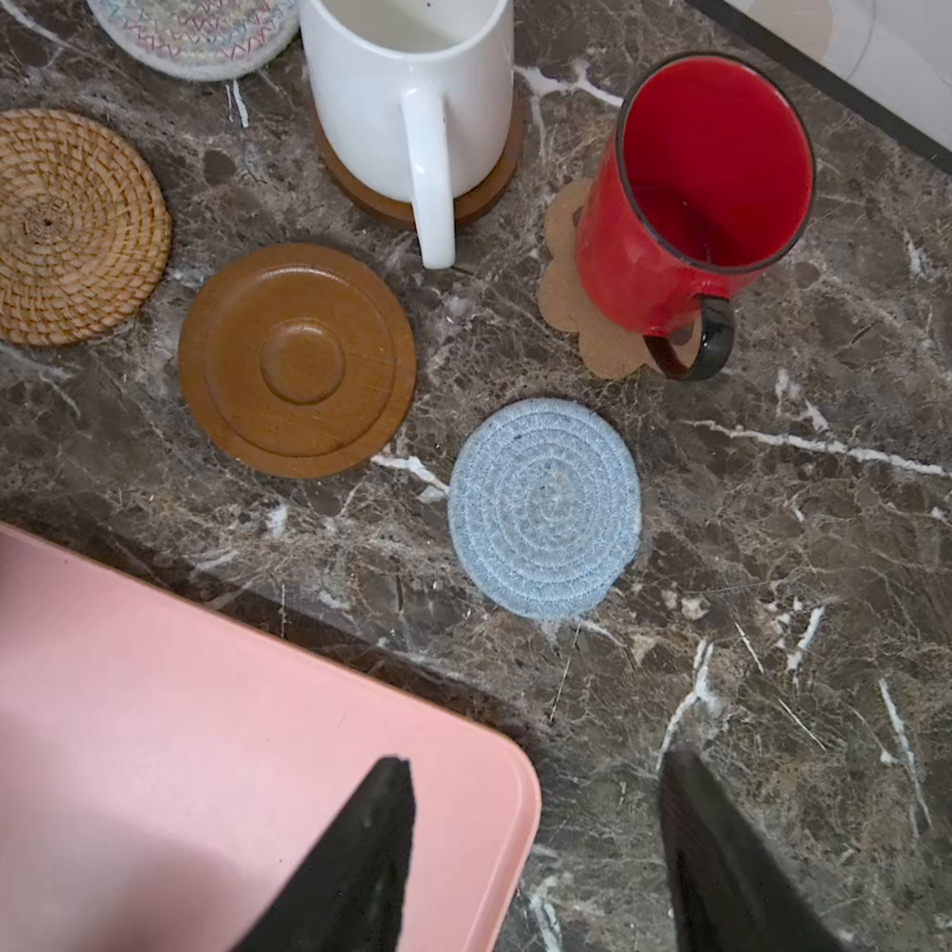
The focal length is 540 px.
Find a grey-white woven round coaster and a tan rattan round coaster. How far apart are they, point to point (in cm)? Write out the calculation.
Grey-white woven round coaster: pixel (546, 482), depth ~ 28.4 cm
Tan rattan round coaster: pixel (38, 215), depth ~ 25.3 cm
Offset in the image plane ~ 26.7 cm
Depth offset = 28.4 - 25.3 = 3.1 cm
Distance = sqrt(offset in the image plane**2 + depth offset**2) = sqrt(26.7**2 + 3.1**2) = 26.9 cm
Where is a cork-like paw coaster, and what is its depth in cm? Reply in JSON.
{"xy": [615, 352], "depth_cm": 29.7}
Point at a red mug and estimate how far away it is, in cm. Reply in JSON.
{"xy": [695, 215], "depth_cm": 29.8}
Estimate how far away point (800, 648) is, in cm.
30.9
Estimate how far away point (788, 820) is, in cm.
30.0
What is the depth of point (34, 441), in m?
0.25
